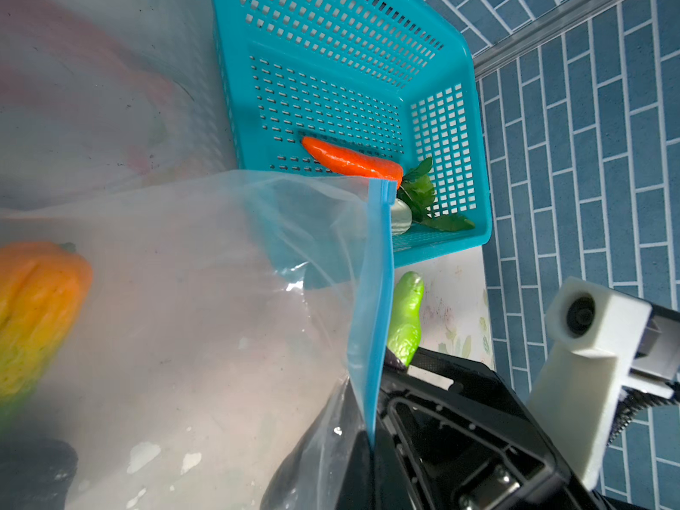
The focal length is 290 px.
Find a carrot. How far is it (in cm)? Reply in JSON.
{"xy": [348, 162], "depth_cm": 32.6}
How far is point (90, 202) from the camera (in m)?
0.203
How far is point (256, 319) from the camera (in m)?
0.282
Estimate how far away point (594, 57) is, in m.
0.531
